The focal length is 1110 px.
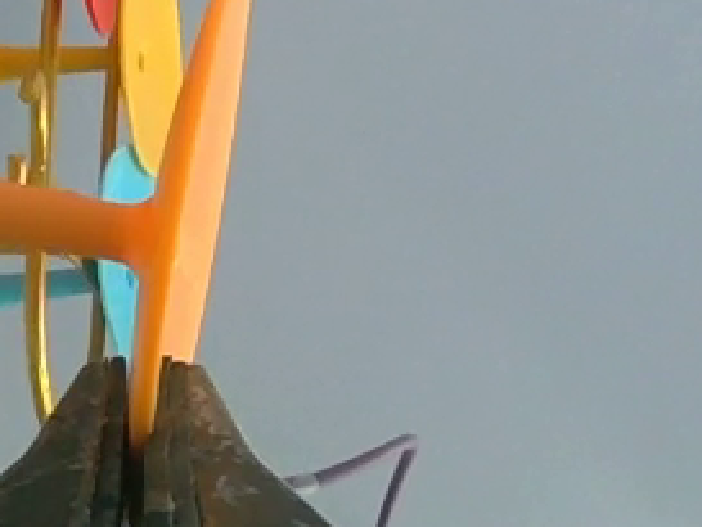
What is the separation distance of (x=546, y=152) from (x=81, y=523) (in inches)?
32.17

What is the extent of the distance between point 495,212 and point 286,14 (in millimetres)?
224

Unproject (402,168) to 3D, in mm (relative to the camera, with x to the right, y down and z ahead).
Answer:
(36, -75, 882)

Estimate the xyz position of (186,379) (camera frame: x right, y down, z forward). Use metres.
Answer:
(-0.020, 0.014, 0.128)

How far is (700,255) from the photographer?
883mm

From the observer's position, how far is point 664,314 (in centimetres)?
88.8

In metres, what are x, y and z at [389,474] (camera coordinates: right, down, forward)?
(0.026, 0.168, 0.906)

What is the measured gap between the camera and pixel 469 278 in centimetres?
88.9

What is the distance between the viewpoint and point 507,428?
2.957 ft

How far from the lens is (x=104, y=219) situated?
4.69 inches

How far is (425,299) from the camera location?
89.3 cm

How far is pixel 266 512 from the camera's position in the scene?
9.0cm

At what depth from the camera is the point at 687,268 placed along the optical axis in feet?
2.902

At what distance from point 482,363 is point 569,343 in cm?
6.7

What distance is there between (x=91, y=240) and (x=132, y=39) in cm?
20.9

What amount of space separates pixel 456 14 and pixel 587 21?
0.097m

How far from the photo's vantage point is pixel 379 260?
35.04 inches
